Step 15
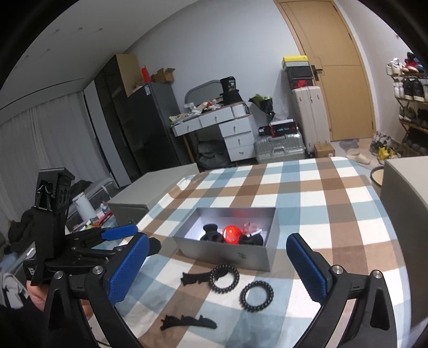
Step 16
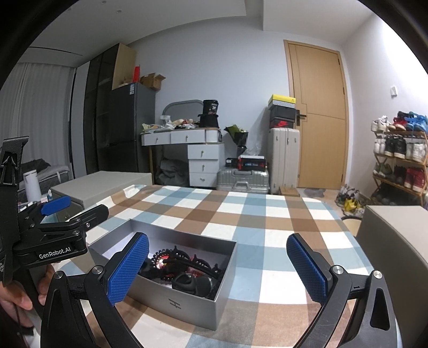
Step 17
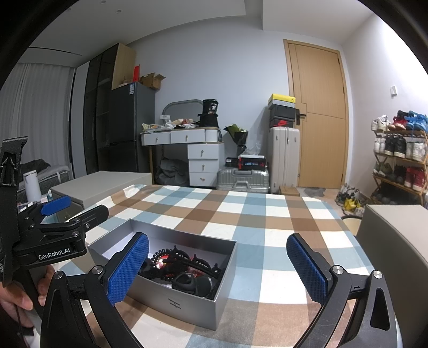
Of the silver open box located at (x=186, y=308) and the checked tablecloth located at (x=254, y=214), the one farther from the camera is the checked tablecloth.
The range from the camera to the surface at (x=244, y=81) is 180.9 cm.
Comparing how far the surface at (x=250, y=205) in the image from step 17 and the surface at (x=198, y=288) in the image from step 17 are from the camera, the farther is the surface at (x=250, y=205) in the image from step 17.
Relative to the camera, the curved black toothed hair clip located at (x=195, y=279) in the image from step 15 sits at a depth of 25.8 cm.
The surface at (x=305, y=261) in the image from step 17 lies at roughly 7.9 cm from the camera.
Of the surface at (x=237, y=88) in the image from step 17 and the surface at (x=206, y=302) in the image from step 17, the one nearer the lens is the surface at (x=206, y=302) in the image from step 17.
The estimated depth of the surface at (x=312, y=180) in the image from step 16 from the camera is 200.4 cm.
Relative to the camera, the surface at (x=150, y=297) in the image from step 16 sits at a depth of 13.7 cm.
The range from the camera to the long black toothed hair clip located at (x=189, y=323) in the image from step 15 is 18.0 cm.
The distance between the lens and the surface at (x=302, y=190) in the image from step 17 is 191.2 cm.
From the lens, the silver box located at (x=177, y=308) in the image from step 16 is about 12.8 cm away.
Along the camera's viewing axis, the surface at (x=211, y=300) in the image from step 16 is 11.1 cm out.
